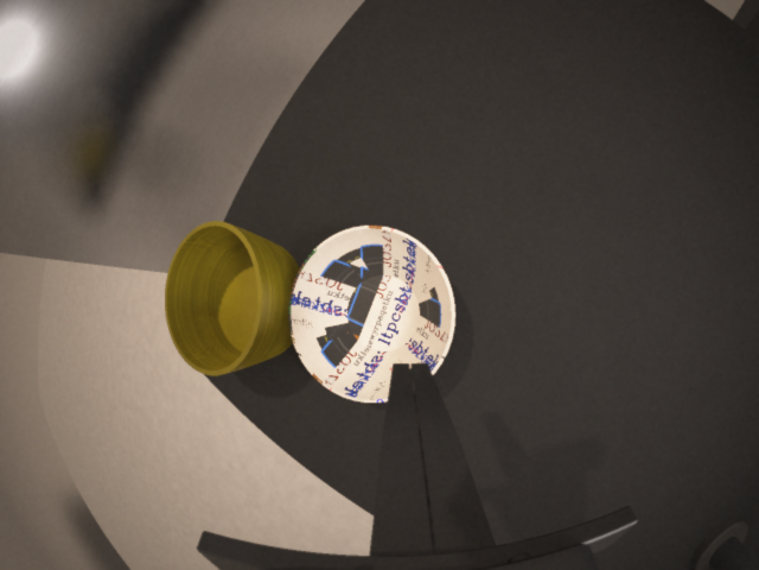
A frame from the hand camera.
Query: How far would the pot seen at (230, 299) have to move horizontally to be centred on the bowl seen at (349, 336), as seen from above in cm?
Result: 15 cm
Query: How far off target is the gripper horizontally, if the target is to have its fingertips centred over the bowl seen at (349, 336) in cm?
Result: 6 cm
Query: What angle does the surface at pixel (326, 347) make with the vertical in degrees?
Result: 36°
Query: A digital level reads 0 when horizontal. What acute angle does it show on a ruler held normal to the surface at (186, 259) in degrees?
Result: 3°
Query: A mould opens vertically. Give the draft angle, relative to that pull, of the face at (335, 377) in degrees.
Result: 32°
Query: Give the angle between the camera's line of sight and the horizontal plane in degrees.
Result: 71°
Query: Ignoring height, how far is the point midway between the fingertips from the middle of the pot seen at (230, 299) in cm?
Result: 21 cm
